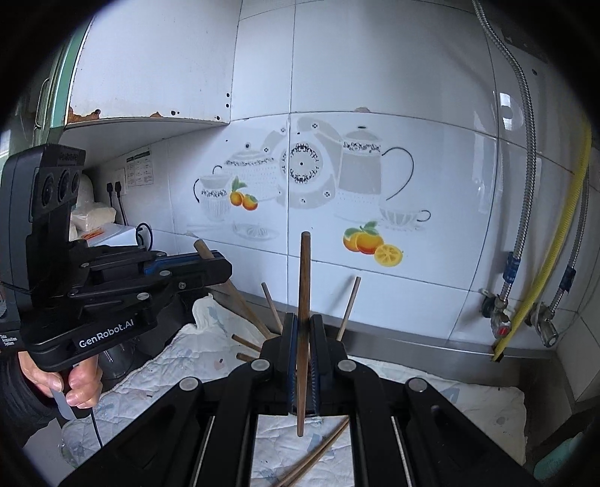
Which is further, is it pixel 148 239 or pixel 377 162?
pixel 148 239

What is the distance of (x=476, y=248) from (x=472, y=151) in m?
0.15

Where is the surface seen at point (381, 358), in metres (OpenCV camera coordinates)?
(0.153, 0.191, 0.391)

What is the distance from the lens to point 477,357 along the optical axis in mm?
310

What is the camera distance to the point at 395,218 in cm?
32.3

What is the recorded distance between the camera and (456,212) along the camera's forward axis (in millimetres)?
280

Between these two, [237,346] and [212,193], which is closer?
[212,193]

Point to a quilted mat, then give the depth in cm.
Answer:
(469,405), 29.0 cm

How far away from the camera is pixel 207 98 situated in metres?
0.29

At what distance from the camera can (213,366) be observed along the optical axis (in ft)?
1.39

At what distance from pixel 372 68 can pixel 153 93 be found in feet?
1.03

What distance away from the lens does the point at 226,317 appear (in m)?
0.50

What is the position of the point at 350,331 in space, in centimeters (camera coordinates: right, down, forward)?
(9.0, 13.2, 39.8)

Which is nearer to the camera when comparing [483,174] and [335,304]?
[483,174]

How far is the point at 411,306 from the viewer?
36.3 cm

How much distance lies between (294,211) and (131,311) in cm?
32.4

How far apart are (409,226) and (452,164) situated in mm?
117

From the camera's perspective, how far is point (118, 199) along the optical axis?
599 mm
